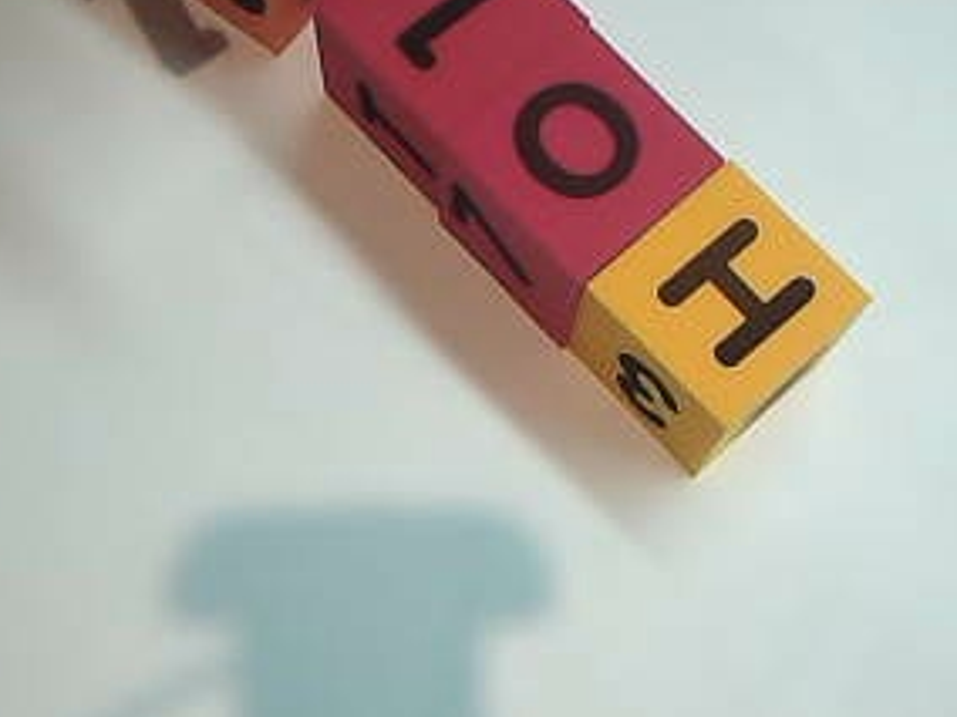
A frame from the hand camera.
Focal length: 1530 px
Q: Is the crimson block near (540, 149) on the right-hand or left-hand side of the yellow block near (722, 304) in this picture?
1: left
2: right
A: 1
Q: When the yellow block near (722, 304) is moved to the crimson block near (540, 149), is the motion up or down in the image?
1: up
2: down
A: 1
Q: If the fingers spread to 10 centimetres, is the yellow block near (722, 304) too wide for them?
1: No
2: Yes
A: 1
